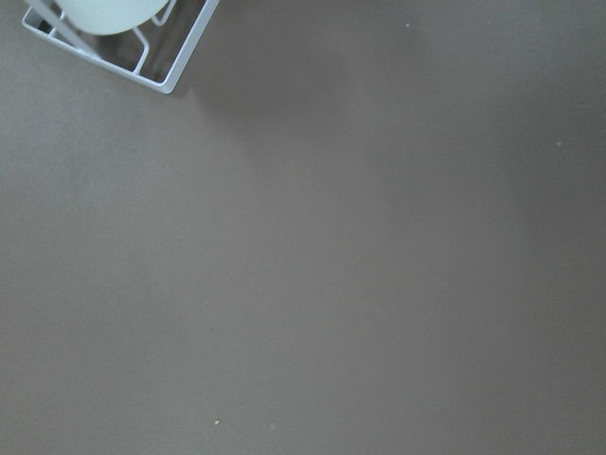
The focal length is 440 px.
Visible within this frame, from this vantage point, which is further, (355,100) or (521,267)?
(355,100)

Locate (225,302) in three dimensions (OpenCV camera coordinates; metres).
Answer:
(-0.056, 0.053, 0.320)

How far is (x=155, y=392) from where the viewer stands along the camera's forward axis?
0.317 m

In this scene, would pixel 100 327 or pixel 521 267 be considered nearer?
pixel 521 267

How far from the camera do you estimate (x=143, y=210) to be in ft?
1.101

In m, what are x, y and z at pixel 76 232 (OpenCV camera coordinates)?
(-0.175, 0.002, 0.339)

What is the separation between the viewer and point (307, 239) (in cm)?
32.1

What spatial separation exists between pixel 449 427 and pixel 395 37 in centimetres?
28.2

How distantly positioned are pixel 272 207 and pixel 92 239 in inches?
5.54

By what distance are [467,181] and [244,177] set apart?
0.162 m

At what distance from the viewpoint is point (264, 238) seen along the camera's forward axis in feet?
1.062

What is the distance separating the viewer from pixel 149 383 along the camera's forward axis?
0.318 meters

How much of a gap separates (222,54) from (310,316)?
21.3cm

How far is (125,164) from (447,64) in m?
0.256

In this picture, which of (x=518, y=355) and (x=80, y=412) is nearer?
(x=518, y=355)

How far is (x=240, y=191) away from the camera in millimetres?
330

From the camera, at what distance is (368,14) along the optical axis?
339 millimetres

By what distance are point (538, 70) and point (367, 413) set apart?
274mm

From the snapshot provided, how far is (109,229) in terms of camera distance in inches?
13.24

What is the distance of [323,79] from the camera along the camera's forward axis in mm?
336

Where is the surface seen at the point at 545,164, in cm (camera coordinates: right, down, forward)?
(17.2, -4.6, 31.1)
